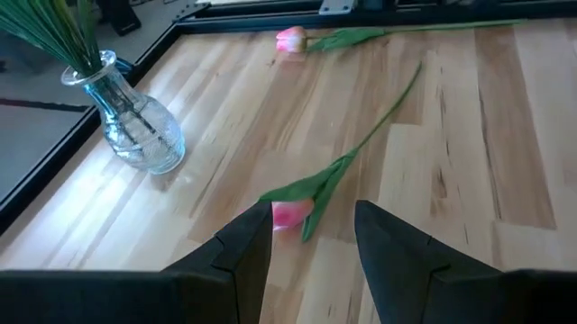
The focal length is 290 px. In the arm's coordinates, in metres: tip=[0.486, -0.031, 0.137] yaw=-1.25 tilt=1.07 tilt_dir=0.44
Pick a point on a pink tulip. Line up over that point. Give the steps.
Pink tulip: pixel (290, 214)
Where the gripper would land: (346, 314)
Gap right in the picture ≈ -0.037 m
Gap up in the picture ≈ 0.072 m
Picture right, in the arm's axes = (cos(yaw), sin(yaw)) = (cos(-1.25), sin(-1.25)) = (0.315, -0.949)
Picture up, in the arm's axes = (-sin(yaw), cos(yaw)) = (0.949, 0.315)
Move = gap right * picture right + gap up * picture up = -0.037 * (0.315, -0.949) + 0.072 * (0.949, 0.315) = (0.057, 0.058) m
Goal = tip + move = (0.486, -0.031) + (0.057, 0.058) = (0.543, 0.027) m
Length of the move = sqrt(0.057^2 + 0.058^2) = 0.081 m
Lined up to begin with (within 0.02 m)? 0.081 >= 0.02, so no
